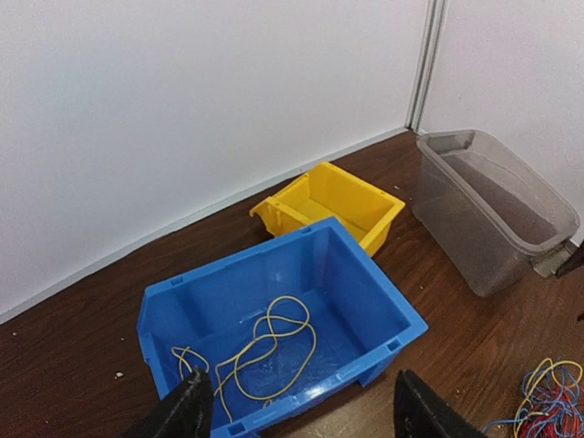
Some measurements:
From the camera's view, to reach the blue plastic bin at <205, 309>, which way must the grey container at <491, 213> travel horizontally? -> left
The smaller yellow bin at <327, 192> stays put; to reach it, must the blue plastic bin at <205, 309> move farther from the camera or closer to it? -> farther
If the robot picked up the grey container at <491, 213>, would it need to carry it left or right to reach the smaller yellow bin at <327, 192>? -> left
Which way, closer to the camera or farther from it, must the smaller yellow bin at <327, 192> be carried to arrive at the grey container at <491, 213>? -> closer
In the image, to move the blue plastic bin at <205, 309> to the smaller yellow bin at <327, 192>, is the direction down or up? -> up
